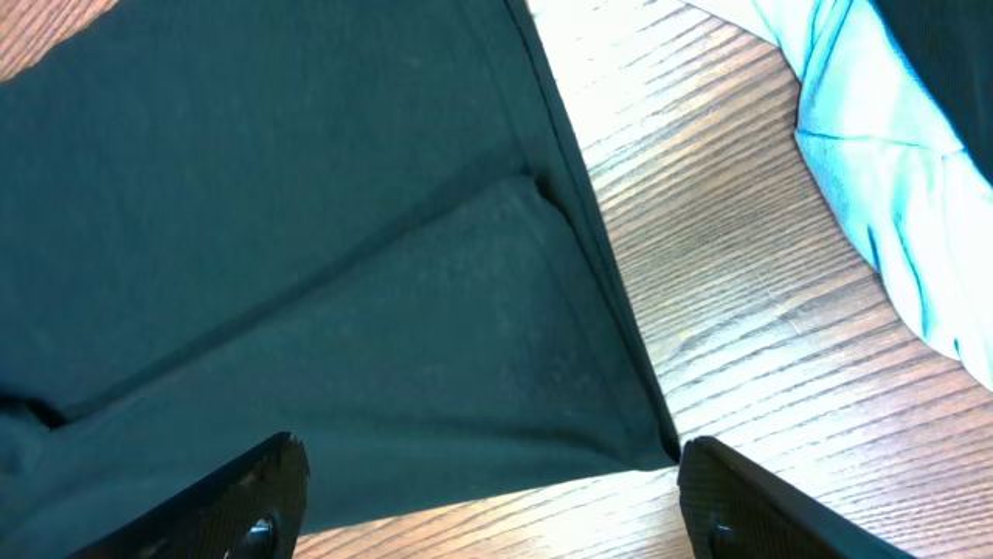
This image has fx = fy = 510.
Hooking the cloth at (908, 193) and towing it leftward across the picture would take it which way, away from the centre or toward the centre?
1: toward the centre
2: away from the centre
1
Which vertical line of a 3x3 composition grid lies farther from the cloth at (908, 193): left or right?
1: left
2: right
1
